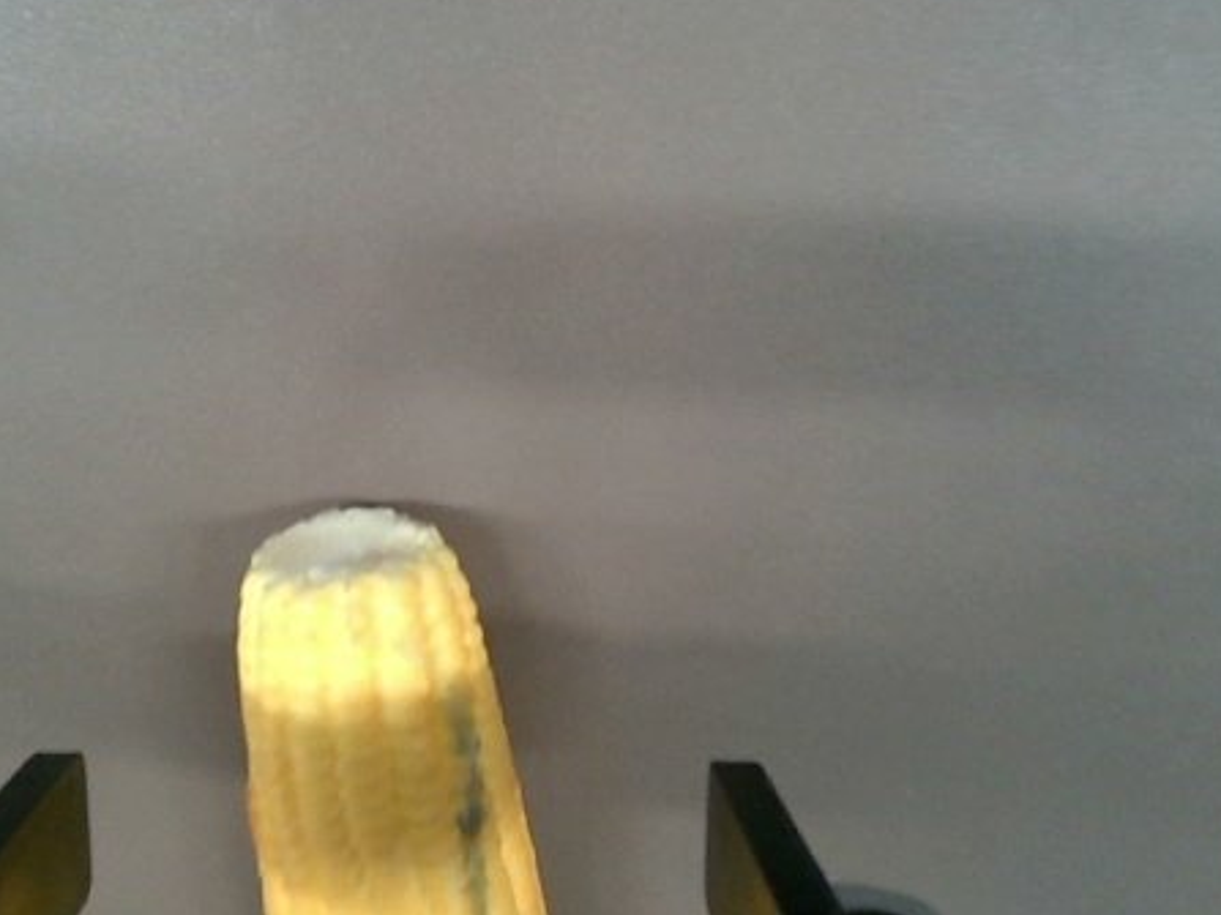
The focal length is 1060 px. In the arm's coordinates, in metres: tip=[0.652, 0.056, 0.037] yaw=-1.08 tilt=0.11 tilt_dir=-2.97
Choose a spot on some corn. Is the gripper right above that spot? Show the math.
Corn: at (383, 809)
Where the gripper would land: (407, 785)
Error right in the picture ≈ -0.003 m
Error up in the picture ≈ 0.001 m
Picture right, in the arm's axes = (cos(yaw), sin(yaw)) = (cos(-1.08), sin(-1.08)) = (0.471, -0.882)
Picture up, in the arm's axes = (-sin(yaw), cos(yaw)) = (0.882, 0.471)
Move = error right × picture right + error up × picture up = -0.003 × (0.471, -0.882) + 0.001 × (0.882, 0.471) = (-0.001, 0.003) m
Target = tip + move = (0.652, 0.056) + (-0.001, 0.003) = (0.651, 0.059) m
Distance to move = √((-0.001)² + 0.003²) = 0.003 m
Lined up (within 0.02 m)? 0.003 < 0.02, so yes
